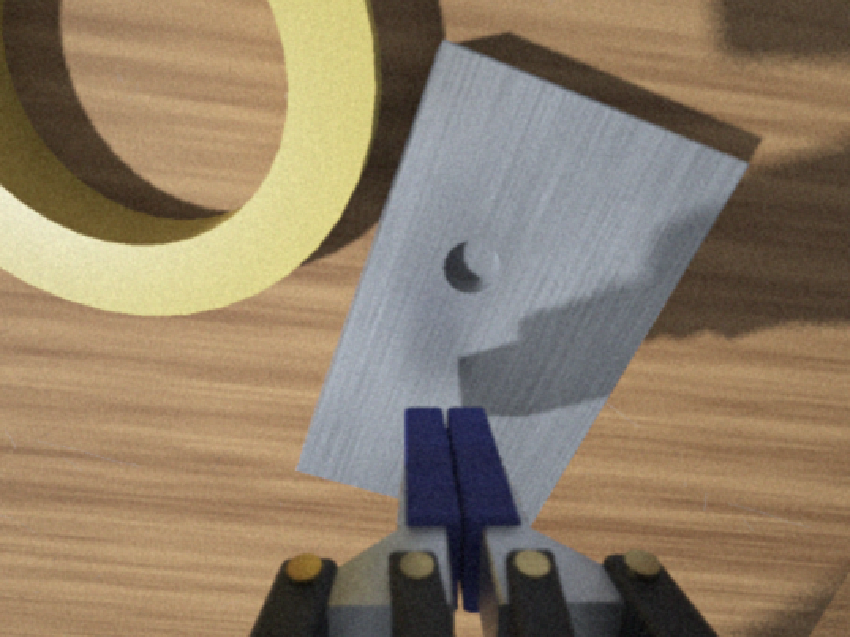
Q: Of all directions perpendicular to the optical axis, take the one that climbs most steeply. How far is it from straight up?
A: 64 degrees
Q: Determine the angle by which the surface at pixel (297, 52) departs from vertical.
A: 90 degrees
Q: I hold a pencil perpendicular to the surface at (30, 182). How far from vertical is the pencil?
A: 90 degrees
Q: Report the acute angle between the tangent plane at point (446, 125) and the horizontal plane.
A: 0 degrees
